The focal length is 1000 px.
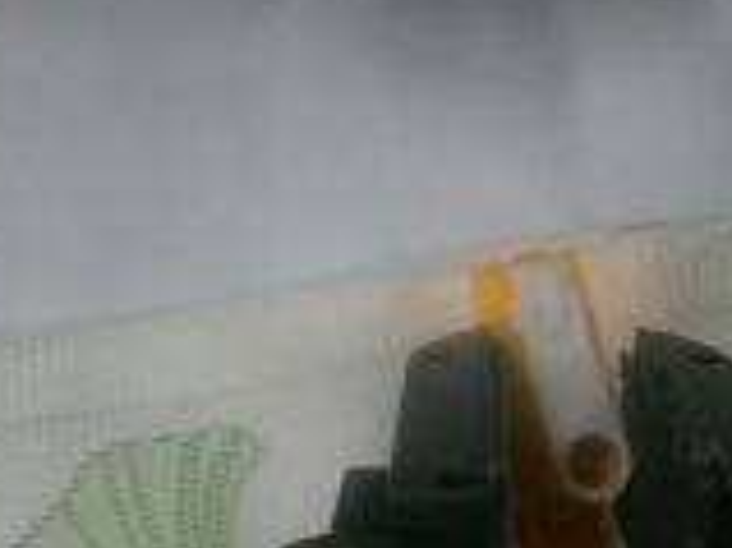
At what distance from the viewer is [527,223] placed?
0.433ft

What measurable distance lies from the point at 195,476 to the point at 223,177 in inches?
1.62

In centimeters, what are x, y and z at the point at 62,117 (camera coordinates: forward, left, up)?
(14.7, 4.2, 2.1)

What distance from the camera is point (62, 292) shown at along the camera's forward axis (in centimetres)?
13.7

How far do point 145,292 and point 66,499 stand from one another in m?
0.03

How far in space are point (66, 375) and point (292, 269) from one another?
0.03 m

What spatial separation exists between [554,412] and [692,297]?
36 mm

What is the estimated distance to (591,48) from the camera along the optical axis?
5.55 inches

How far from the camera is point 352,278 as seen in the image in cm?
13.1

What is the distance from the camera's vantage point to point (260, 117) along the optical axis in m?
0.14

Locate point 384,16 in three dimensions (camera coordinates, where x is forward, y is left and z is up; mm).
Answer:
(145, -3, 36)

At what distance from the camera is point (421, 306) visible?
4.98 inches

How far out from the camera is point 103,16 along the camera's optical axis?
0.15 meters

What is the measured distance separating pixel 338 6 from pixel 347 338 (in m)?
0.05

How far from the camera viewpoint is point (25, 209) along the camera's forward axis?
0.467 ft

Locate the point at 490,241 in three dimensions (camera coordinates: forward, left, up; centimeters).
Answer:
(13.1, -1.7, 0.4)

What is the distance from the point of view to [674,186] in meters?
0.13

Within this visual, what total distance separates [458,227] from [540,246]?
0.44 inches
